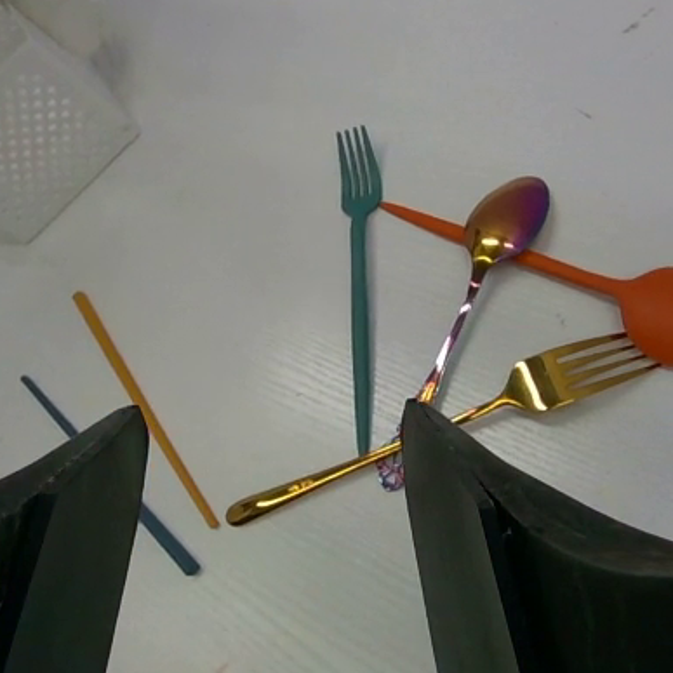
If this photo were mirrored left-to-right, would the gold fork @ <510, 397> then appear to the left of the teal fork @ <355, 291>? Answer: yes
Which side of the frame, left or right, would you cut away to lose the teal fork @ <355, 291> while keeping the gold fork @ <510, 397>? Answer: left
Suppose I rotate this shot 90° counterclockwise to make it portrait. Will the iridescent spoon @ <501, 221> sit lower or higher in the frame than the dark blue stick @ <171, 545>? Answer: higher
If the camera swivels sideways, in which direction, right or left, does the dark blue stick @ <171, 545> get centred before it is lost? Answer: left
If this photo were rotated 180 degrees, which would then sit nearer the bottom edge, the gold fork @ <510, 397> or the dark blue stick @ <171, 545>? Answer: the gold fork
